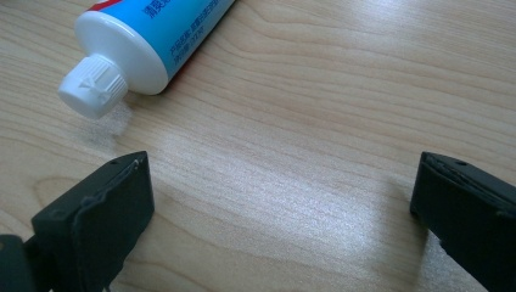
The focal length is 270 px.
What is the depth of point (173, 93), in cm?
12.2
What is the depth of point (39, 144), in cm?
11.1
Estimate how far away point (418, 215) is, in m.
0.098
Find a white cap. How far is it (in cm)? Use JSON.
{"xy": [94, 89], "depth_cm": 9.0}
